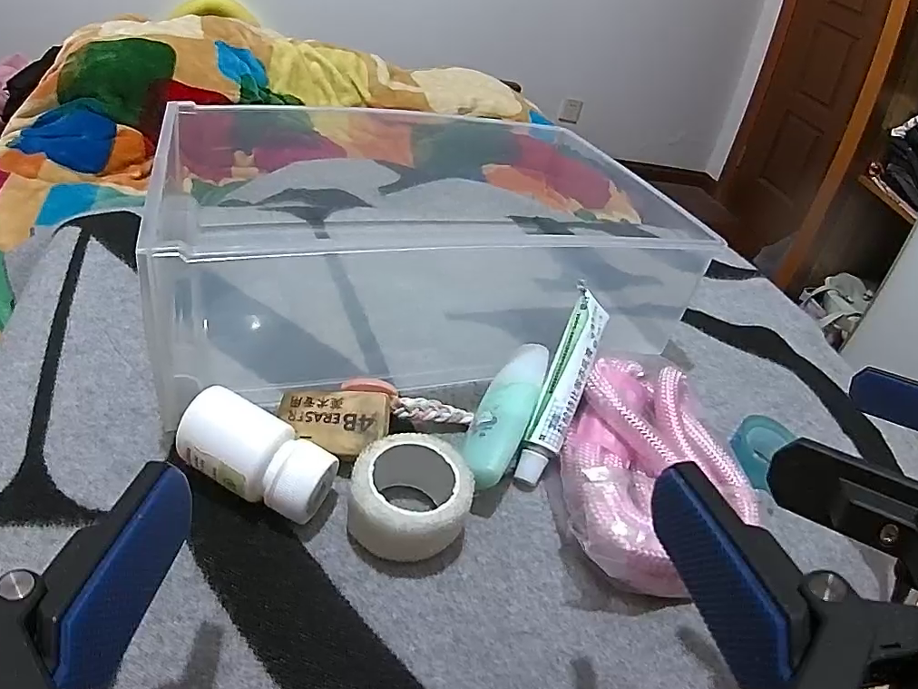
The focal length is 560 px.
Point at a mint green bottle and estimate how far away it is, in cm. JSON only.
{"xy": [504, 412], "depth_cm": 19.6}
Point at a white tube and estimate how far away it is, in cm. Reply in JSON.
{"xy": [575, 355], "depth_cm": 21.1}
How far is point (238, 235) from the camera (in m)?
0.308
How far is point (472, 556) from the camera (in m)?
0.172
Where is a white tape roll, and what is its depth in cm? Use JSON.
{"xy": [429, 466], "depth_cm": 17.9}
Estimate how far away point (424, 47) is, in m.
1.702
